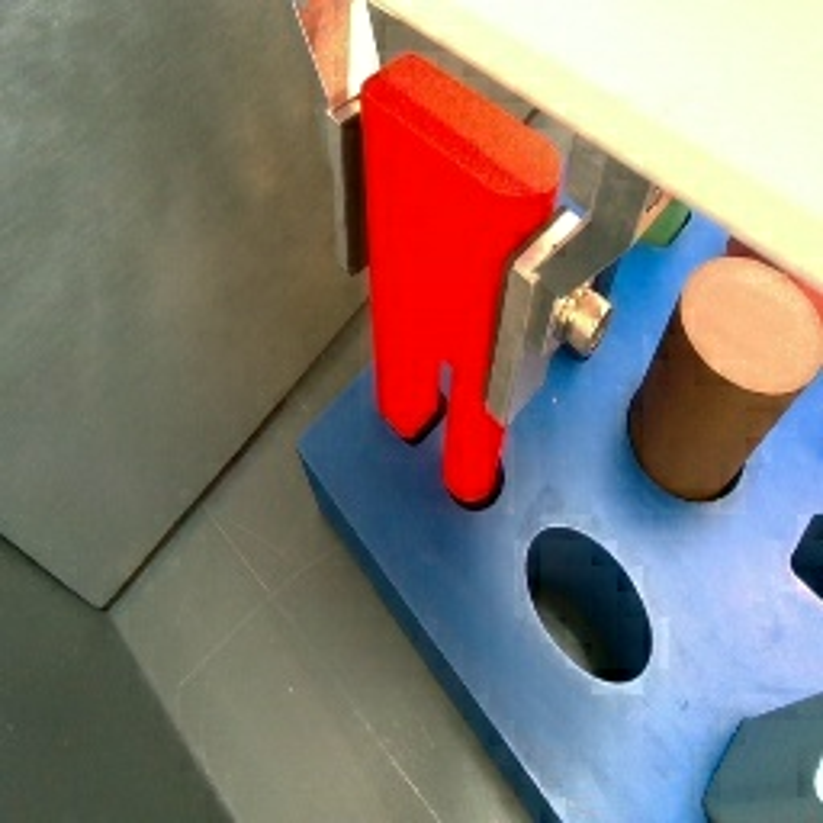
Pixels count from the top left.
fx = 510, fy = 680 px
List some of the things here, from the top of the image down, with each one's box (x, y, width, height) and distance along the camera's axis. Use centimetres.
green block: [640, 199, 51, 49]; 22.5 cm
blue shape sorter board: [302, 215, 521, 608]; 16.2 cm
brown cylinder: [630, 257, 193, 245]; 14.8 cm
dark gray hexagonal block: [791, 514, 32, 84]; 18.8 cm

